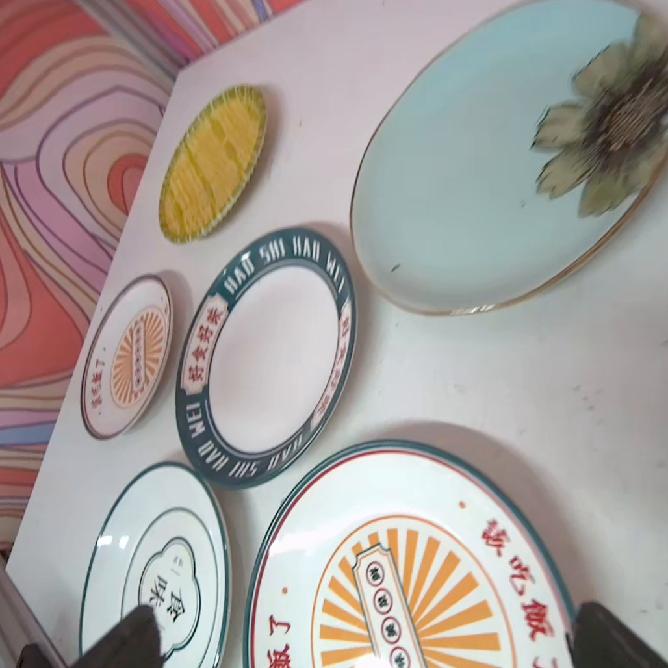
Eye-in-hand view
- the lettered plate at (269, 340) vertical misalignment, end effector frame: 5 cm down
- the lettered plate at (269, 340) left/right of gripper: left
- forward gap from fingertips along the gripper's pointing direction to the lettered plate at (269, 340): 28 cm
